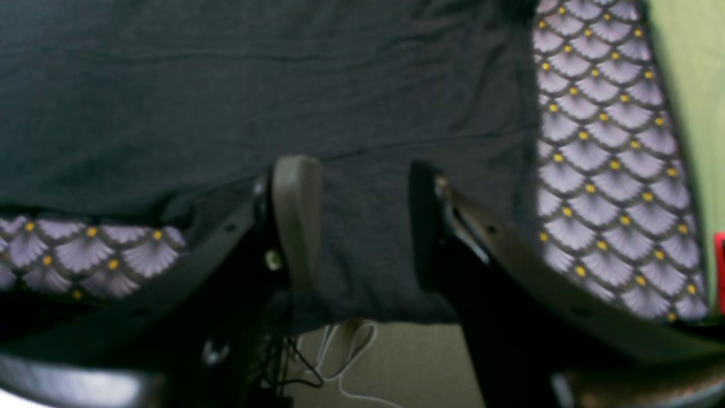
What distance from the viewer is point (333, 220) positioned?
201 millimetres

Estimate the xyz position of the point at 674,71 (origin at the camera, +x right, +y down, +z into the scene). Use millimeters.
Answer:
(251, -107, 245)

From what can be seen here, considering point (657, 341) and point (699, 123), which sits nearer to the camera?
point (657, 341)

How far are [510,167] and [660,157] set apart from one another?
0.12m

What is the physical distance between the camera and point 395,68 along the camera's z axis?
23.3 centimetres

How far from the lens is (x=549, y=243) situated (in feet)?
0.67

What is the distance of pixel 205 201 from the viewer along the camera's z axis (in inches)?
7.80

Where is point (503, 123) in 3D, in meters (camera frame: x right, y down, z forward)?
(0.102, -0.059, 0.226)

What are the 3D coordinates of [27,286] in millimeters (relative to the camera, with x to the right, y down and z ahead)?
(-205, 50, 186)

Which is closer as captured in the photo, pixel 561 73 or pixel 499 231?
pixel 499 231

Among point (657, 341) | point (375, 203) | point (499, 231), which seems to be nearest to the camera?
point (657, 341)

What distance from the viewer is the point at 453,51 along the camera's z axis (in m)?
0.24

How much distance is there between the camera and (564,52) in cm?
24.6

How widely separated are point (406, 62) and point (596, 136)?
0.494ft

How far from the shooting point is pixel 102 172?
0.20 meters

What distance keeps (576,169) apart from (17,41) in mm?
430

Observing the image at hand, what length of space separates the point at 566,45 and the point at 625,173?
0.365ft

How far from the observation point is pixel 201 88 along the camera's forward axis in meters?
0.22

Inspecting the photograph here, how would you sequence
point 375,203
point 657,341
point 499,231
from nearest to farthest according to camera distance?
point 657,341 < point 499,231 < point 375,203

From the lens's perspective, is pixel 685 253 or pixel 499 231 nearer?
pixel 499 231

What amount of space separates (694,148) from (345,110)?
0.26m

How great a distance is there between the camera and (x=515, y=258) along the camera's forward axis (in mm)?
68

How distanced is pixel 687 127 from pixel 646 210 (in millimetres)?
83
